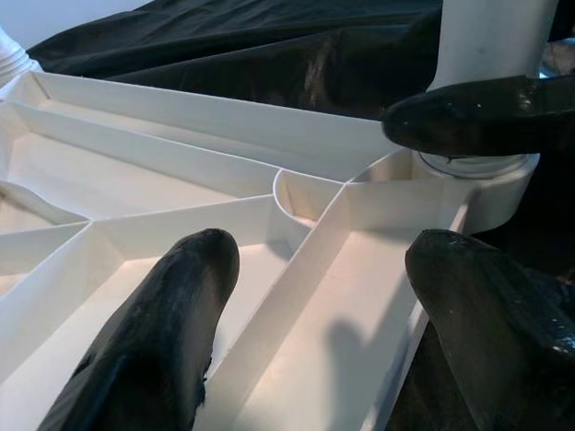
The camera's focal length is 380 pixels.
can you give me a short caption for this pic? black gripper fingers over a ribbed white plastic piece
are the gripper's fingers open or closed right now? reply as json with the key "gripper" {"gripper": "open"}
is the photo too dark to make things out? no, it's lit well enough to see things clearly, though the black areas show little detail.
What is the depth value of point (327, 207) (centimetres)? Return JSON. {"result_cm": 15.9}
